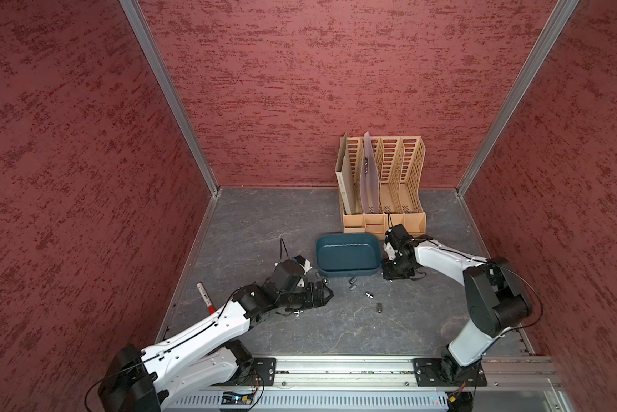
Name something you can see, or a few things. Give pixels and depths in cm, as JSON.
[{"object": "aluminium base rail", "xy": [301, 375], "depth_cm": 75.9}, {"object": "pale pink paper sheet", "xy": [369, 194], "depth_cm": 120.1}]
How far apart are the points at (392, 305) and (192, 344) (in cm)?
63.3
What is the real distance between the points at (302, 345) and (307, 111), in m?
0.803
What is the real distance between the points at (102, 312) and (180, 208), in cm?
43.4
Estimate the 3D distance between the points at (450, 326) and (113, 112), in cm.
116.4
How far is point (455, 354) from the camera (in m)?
0.644
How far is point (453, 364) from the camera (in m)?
0.659
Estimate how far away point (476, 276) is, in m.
0.485
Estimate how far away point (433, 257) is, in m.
0.621
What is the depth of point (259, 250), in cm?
102.4
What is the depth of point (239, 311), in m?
0.533
